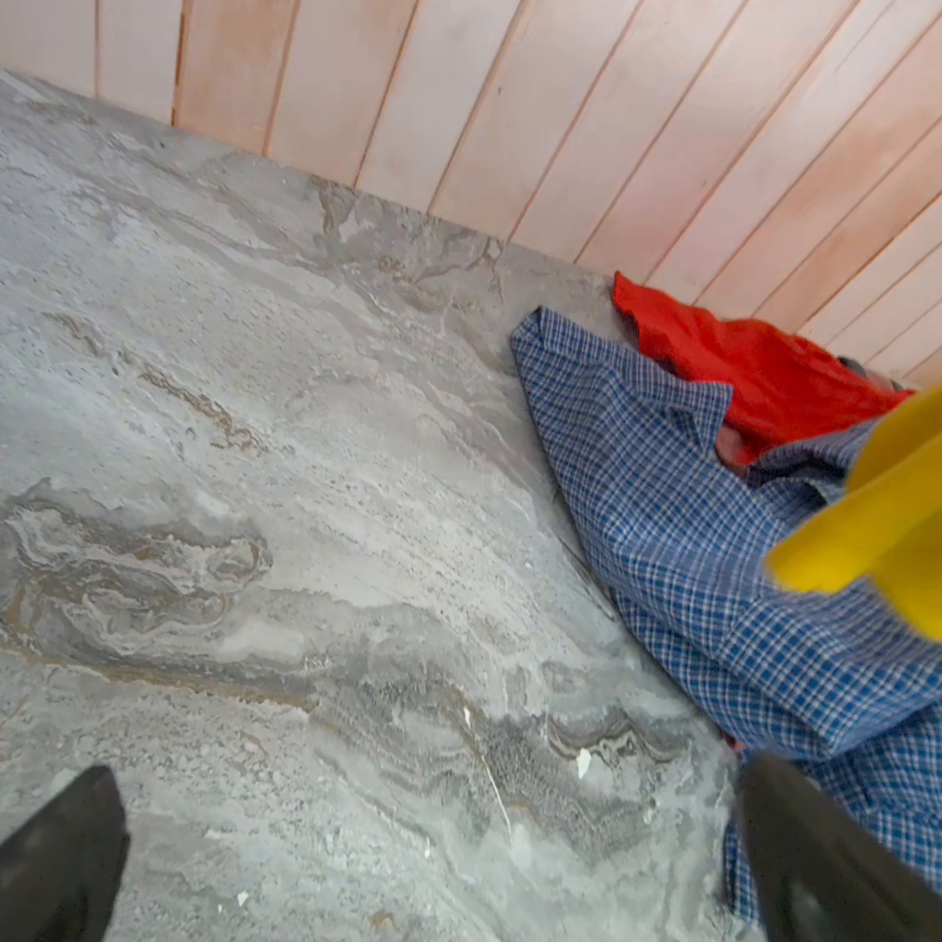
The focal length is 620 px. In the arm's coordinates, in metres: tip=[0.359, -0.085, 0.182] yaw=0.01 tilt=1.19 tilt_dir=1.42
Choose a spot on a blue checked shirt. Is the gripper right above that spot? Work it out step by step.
Blue checked shirt: pixel (811, 634)
Going straight down, the gripper lands at: (238, 908)
Error right in the image ~ 0.207 m
Error up in the image ~ 0.086 m
Image right, in the arm's axes = (cos(yaw), sin(yaw)) = (cos(0.01), sin(0.01)) = (1.000, 0.010)
Image up, in the arm's axes = (-sin(yaw), cos(yaw)) = (-0.010, 1.000)
Move = error right * image right + error up * image up = 0.207 * (1.000, 0.010) + 0.086 * (-0.010, 1.000) = (0.206, 0.088) m
Target = tip + move = (0.359, -0.085) + (0.206, 0.088) = (0.565, 0.003) m
Length of the move = sqrt(0.206**2 + 0.088**2) = 0.224 m
Lined up (within 0.02 m)? 0.224 >= 0.02, so no
